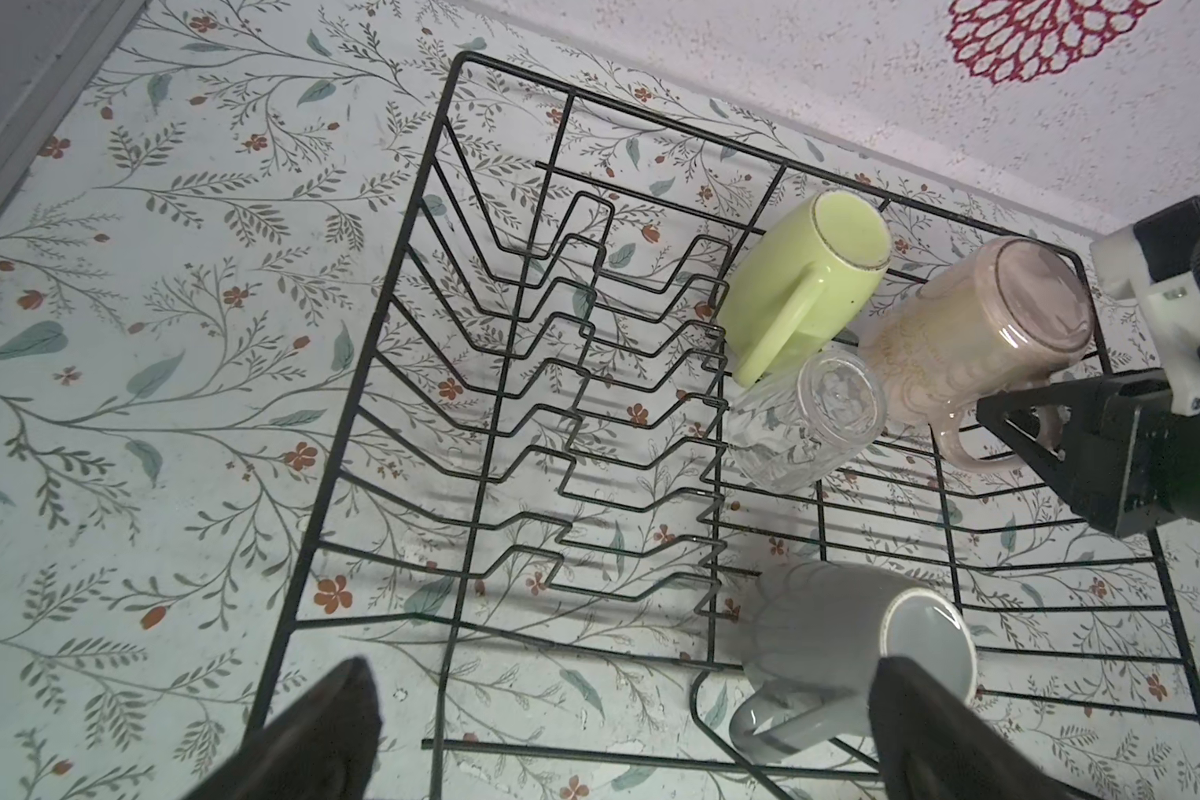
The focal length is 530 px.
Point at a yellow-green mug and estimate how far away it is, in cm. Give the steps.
Position in the image: (810, 275)
Edge pixels: (756, 245), (840, 329)
Span in pixels = sqrt((840 - 756)**2 + (329 - 245)**2) = 119 px
Real span ~ 7.3 cm
Depth = focal length * real span / span in pixels = 530 * 7.3 / 119 = 32.5 cm
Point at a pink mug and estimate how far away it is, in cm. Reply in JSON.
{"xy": [993, 324], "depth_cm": 30.3}
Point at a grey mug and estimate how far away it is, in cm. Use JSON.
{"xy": [826, 616], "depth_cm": 26.0}
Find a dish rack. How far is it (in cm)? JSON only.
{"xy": [542, 537], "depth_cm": 32.1}
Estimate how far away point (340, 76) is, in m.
0.399
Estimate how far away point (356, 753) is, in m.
0.086
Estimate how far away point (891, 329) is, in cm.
37.6
